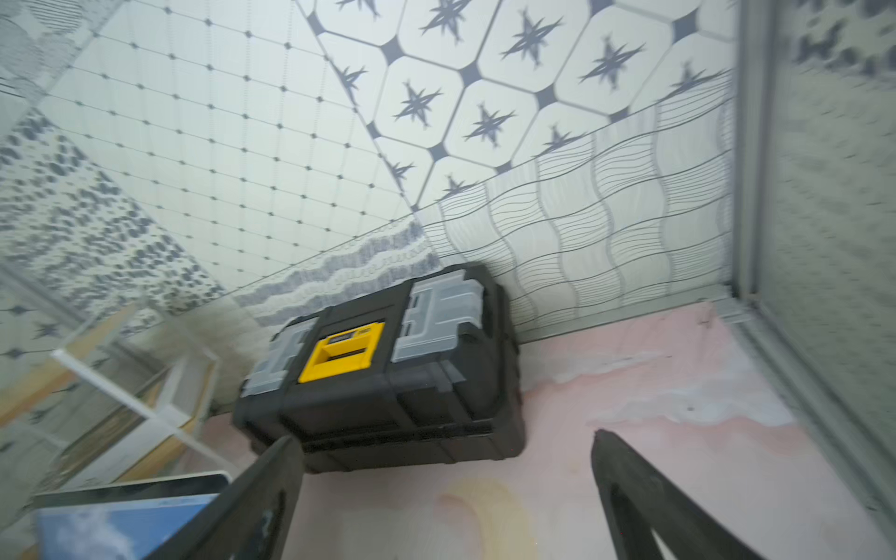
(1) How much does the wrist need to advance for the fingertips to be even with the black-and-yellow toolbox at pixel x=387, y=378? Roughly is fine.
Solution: approx. 0.20 m
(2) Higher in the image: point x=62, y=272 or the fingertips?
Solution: point x=62, y=272
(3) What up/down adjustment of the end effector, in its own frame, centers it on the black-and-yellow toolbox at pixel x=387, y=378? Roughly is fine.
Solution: down: 0.17 m
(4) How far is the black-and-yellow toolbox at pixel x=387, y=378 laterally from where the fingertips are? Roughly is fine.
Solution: left: 0.07 m
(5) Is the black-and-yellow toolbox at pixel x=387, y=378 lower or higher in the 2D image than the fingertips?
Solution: higher
